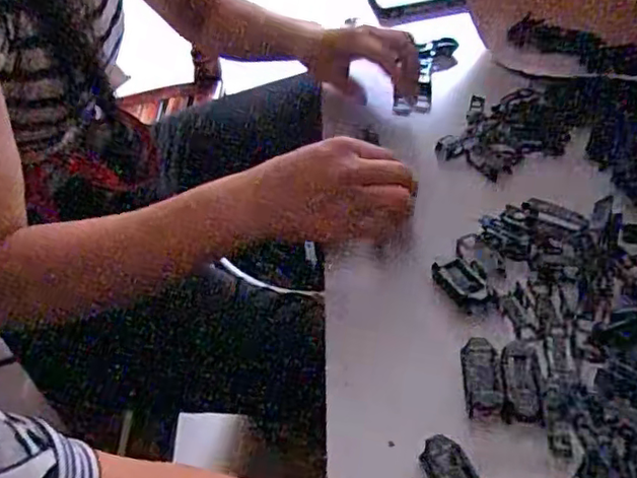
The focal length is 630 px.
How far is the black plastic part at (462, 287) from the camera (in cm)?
42.9
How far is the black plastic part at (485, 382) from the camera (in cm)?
37.5
